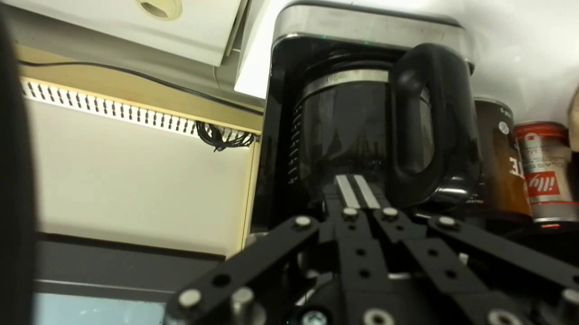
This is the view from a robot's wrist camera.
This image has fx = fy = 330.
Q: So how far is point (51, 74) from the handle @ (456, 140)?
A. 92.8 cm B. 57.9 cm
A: B
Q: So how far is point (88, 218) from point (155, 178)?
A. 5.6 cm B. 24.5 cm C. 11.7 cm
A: C
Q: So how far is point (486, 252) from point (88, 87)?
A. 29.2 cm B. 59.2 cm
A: B
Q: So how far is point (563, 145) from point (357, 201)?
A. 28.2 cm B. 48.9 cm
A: B
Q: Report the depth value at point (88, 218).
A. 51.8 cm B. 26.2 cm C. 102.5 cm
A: A
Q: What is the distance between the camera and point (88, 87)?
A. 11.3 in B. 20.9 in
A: B
